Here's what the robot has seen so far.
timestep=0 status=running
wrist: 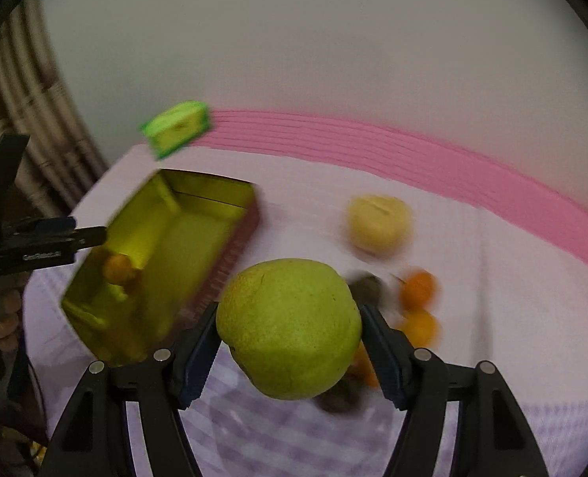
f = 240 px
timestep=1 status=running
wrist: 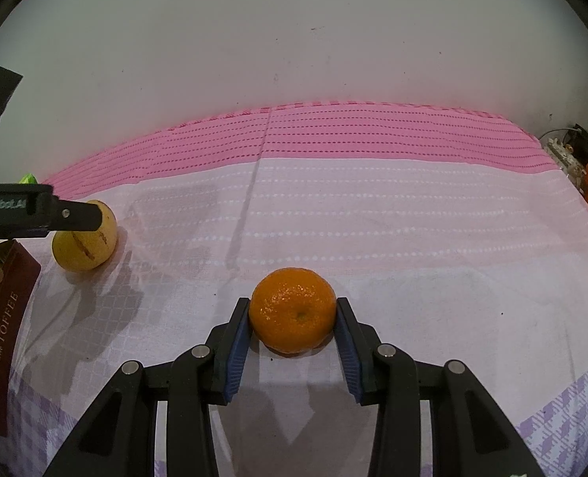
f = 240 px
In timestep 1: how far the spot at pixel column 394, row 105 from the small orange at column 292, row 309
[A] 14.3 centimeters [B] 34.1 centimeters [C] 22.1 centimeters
B
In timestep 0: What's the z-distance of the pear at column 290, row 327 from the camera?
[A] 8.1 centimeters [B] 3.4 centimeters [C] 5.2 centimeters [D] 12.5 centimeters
A
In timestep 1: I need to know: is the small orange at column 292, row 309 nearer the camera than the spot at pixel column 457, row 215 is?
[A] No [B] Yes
B
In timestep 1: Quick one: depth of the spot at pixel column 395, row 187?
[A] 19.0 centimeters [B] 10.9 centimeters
A
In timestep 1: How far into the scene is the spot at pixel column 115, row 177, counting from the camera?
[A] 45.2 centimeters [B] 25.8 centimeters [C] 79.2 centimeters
B
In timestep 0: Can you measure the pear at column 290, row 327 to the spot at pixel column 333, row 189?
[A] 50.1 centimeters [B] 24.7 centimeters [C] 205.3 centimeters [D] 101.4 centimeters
B
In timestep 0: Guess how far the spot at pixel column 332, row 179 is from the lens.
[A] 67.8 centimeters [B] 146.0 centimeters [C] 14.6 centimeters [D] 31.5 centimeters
D
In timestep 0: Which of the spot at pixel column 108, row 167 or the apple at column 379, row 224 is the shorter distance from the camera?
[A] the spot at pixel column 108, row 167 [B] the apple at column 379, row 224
B
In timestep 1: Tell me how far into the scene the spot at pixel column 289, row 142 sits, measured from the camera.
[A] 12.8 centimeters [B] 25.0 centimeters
B
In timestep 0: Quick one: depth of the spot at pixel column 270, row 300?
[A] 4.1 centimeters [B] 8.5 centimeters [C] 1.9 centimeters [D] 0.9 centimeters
B
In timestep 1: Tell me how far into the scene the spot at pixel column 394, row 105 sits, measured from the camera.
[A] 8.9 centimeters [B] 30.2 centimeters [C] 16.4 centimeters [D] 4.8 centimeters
B
